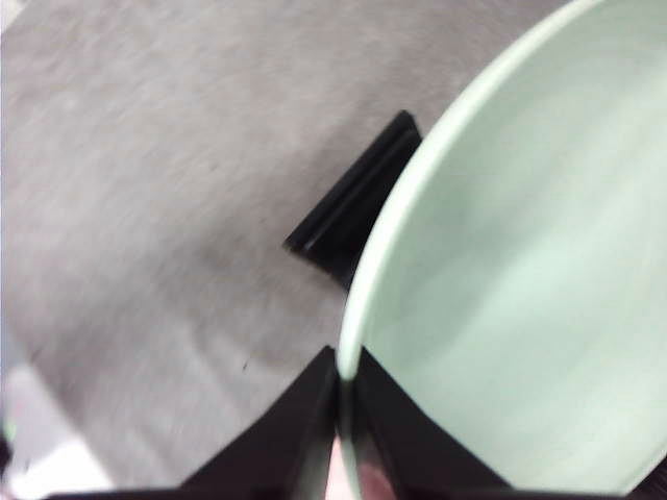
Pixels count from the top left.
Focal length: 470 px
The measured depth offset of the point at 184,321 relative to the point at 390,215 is 290 mm.
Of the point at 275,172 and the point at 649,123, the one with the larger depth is the point at 275,172.
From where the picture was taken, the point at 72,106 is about 475 mm away.
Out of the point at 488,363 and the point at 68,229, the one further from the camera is the point at 68,229.
